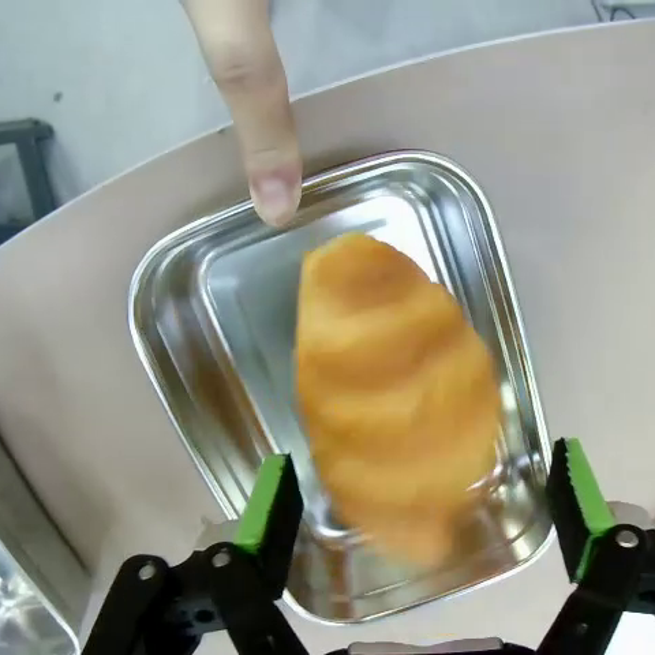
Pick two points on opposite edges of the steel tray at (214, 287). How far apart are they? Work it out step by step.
True size ≈ 12.8 cm
Edge pixels: (189, 449), (523, 338)
Size in pixels = √((523 − 189)² + (449 − 338)²) = 352 px
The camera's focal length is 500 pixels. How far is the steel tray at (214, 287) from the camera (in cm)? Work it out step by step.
Distance = focal length × true size ÷ size in pixels = 500 × 12.8 ÷ 352 = 18.2 cm
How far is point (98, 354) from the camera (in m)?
0.205
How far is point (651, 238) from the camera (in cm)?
22.5
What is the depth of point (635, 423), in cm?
25.7
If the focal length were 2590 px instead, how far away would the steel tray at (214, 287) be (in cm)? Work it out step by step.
Distance = focal length × true size ÷ size in pixels = 2590 × 12.8 ÷ 352 = 94.2 cm
